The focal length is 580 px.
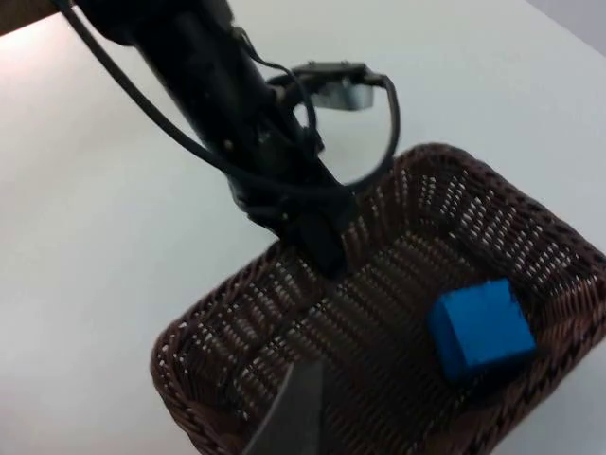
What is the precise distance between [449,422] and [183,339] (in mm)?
201

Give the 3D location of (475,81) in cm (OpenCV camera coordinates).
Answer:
(18.5, -17.4, 62.0)

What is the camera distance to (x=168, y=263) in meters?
0.507

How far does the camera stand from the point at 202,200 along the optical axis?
542 millimetres

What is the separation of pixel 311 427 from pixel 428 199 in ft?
1.372

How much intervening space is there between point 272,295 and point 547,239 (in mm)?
210

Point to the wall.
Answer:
[589,21]

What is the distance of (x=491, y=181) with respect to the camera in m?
0.452

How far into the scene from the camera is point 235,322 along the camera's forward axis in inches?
16.53

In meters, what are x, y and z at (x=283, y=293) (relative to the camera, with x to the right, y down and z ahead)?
(-0.014, 0.038, 0.437)

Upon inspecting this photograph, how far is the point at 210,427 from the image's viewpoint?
0.365 meters

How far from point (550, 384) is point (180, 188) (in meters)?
0.357

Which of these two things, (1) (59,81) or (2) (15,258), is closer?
(2) (15,258)

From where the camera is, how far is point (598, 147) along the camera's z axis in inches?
22.56

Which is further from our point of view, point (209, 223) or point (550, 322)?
point (209, 223)

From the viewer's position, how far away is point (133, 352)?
46.5 centimetres

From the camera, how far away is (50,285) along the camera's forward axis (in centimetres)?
49.7

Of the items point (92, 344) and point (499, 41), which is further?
point (499, 41)
